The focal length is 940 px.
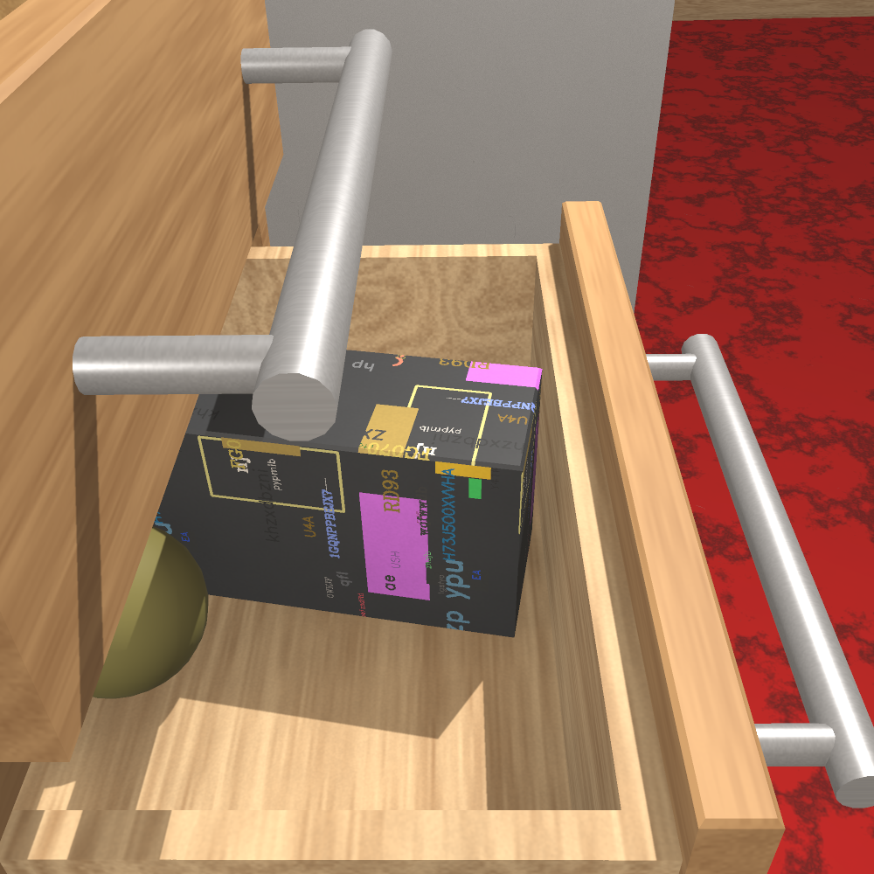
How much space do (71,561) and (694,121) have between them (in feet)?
9.558

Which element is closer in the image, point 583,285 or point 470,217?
point 583,285

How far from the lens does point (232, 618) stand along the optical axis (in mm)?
256

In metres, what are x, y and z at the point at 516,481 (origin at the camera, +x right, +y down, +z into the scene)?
(0.018, 0.010, 0.214)

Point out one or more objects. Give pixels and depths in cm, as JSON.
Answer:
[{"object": "box", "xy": [371, 495], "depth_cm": 22.6}]

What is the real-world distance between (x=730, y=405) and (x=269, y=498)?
0.127 m

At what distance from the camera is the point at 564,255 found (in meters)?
0.285

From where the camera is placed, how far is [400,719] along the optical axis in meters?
0.230

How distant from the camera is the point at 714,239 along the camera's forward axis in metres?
2.179

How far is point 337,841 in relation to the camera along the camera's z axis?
0.144m

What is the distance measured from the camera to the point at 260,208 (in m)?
0.247

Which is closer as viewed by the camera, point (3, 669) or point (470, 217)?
point (3, 669)

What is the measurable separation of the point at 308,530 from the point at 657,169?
245.2 centimetres

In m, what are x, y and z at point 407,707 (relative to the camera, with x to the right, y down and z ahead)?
(-0.007, 0.067, 0.233)

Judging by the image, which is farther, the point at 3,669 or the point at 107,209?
the point at 107,209

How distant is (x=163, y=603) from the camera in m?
0.217

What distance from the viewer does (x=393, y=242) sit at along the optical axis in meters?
0.747

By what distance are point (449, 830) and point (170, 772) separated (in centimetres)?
10.0
